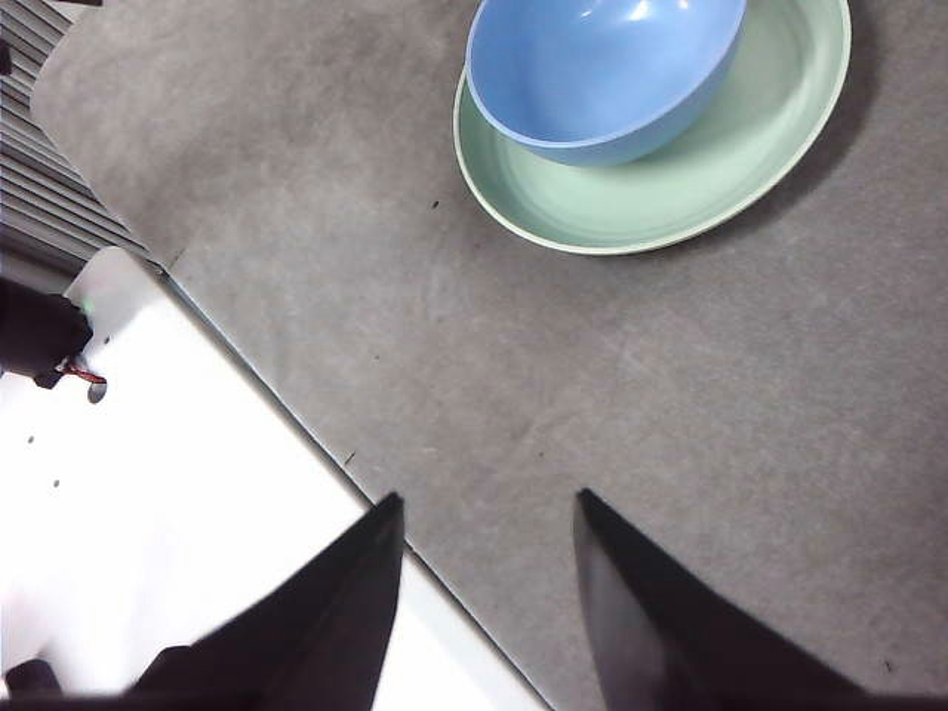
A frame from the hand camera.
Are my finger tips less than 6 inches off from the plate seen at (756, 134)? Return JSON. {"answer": false}
